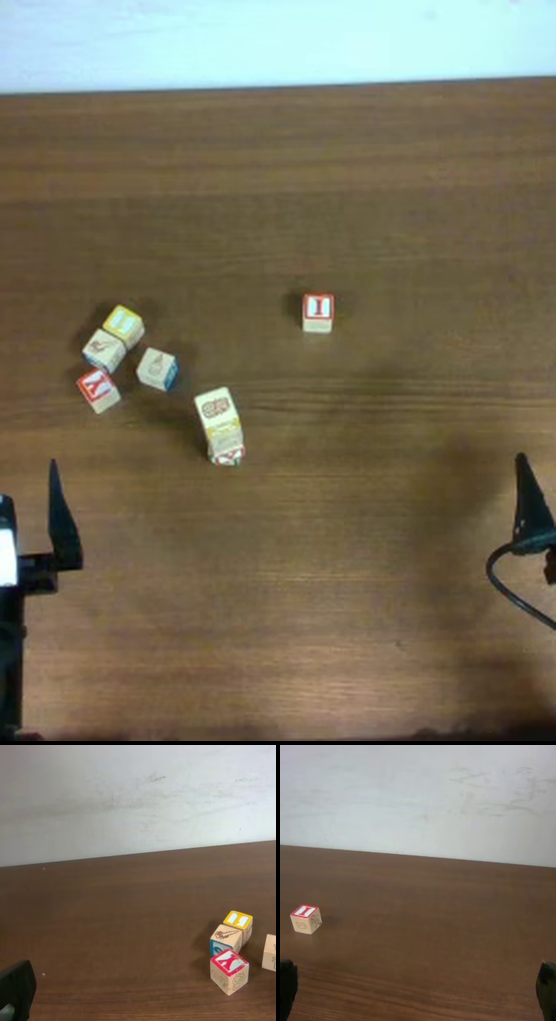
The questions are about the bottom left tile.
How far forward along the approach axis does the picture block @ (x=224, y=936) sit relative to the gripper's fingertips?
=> About 0.17 metres, forward only.
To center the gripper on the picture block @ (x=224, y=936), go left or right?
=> The answer is right.
